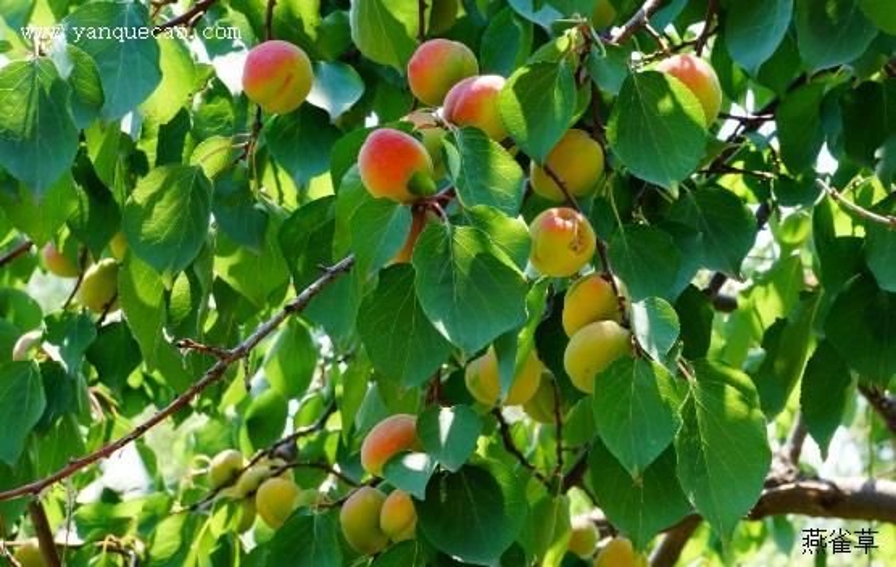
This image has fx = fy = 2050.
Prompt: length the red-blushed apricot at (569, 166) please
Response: Around 44 mm, longest side.

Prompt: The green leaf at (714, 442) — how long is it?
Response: That's around 90 mm.

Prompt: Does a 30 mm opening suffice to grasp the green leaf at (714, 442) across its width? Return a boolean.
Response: False

